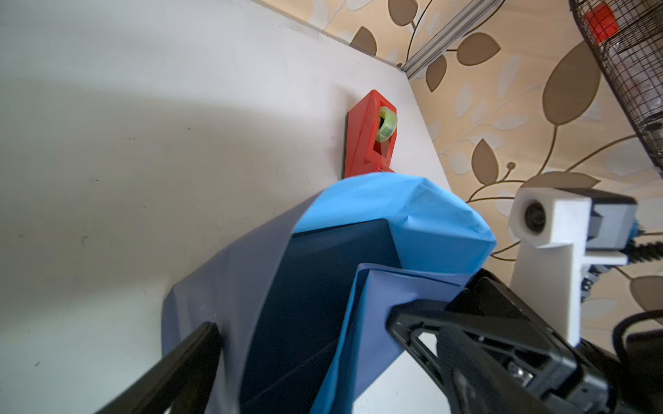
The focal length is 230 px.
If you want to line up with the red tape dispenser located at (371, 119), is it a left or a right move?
Right
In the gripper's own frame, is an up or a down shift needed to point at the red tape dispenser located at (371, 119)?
Up
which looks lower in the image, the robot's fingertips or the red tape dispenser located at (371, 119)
The robot's fingertips
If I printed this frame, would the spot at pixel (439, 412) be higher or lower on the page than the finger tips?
Lower
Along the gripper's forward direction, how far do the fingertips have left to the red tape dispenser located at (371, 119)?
307 millimeters
